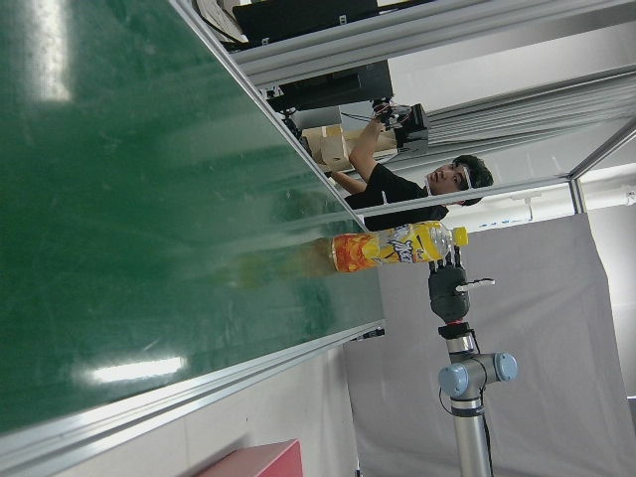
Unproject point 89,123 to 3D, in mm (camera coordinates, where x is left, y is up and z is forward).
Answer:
(108, 54, 215)

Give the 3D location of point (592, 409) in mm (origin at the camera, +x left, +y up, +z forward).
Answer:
(-917, -576, 1532)

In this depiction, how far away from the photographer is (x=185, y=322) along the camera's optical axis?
0.892ft

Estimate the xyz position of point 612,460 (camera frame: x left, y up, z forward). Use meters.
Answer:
(-0.961, -0.729, 1.493)

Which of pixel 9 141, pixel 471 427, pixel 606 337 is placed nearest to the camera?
pixel 9 141

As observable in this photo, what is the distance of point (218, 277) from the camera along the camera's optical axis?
1.072 ft

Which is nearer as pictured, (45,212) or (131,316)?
(45,212)

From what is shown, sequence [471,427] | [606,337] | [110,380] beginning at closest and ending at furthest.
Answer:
1. [110,380]
2. [471,427]
3. [606,337]

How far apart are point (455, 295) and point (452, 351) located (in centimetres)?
16.5

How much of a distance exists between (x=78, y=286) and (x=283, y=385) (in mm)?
901

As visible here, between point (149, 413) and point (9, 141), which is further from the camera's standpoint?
point (149, 413)

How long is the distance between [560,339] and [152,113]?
66.19 inches

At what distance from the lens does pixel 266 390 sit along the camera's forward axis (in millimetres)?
933

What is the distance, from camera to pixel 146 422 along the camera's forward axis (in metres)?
0.22

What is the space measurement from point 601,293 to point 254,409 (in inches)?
52.64

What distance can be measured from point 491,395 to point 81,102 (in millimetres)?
1694

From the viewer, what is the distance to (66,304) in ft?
0.59

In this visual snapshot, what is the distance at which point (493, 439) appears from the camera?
5.202 ft

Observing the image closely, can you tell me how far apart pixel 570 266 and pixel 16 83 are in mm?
1790

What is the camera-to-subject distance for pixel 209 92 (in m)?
0.37

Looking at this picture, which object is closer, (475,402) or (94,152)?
(94,152)

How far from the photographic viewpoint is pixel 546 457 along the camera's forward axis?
1.54 m

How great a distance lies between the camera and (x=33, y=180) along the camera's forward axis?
0.18 meters
